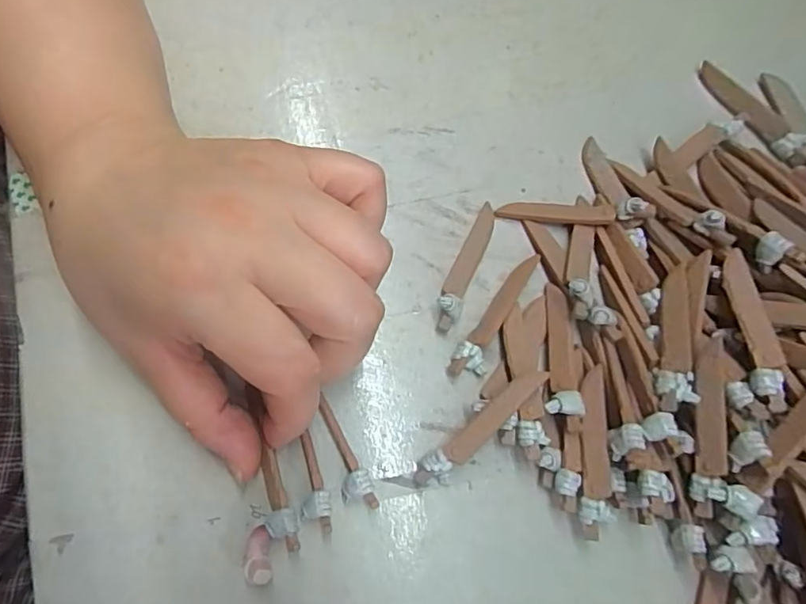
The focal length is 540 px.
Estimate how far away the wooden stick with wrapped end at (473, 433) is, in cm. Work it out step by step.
Opposite edges: (420, 482), (546, 372)
Physical span ≈ 6.0 cm
Apparent span = √((546 − 420)² + (482 − 372)²) = 167 px
Depth = focal length × physical span / apparent span = 540 × 6.0 / 167 = 19.4 cm
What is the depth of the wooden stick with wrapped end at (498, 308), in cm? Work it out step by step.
Opposite edges: (537, 255), (451, 377)
Physical span ≈ 5.9 cm
Apparent span = √((537 − 451)² + (377 − 255)²) = 149 px
Depth = focal length × physical span / apparent span = 540 × 5.9 / 149 = 21.4 cm
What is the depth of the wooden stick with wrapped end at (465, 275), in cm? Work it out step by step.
Opposite edges: (489, 203), (438, 333)
Physical span ≈ 5.6 cm
Apparent span = √((489 − 438)² + (333 − 203)²) = 140 px
Depth = focal length × physical span / apparent span = 540 × 5.6 / 140 = 21.6 cm
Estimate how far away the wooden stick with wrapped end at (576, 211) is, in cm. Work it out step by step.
Opposite edges: (496, 217), (655, 210)
Physical span ≈ 6.5 cm
Apparent span = √((655 − 496)² + (217 − 210)²) = 159 px
Depth = focal length × physical span / apparent span = 540 × 6.5 / 159 = 22.1 cm
